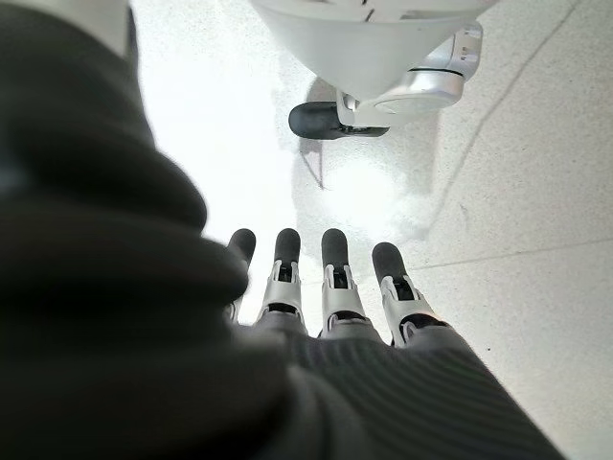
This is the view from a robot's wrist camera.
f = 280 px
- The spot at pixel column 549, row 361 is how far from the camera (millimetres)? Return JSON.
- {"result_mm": 530}
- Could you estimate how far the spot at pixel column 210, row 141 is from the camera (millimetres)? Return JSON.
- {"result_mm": 571}
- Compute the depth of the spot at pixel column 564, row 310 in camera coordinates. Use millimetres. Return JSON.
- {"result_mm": 507}
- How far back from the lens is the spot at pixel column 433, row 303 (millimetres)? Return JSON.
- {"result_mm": 544}
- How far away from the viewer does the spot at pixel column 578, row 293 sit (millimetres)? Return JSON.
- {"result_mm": 497}
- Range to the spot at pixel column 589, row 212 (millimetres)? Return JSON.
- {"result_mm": 467}
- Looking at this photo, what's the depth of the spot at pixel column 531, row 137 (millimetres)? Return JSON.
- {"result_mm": 461}
